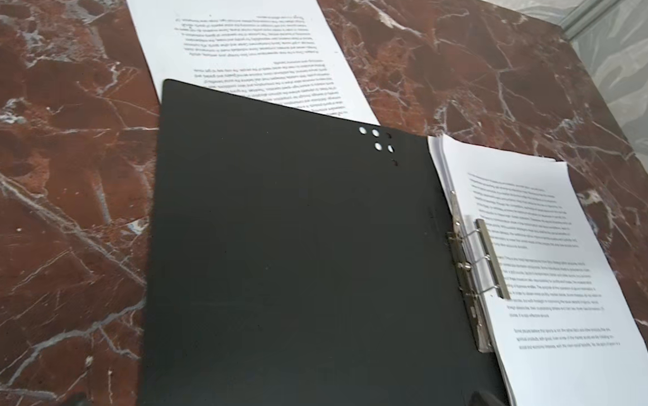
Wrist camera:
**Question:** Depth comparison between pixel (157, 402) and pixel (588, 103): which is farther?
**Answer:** Pixel (588, 103), I'd say.

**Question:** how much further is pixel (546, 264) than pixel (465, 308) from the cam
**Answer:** Approximately 7.7 centimetres.

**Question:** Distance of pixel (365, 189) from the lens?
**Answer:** 34.4 centimetres, roughly.

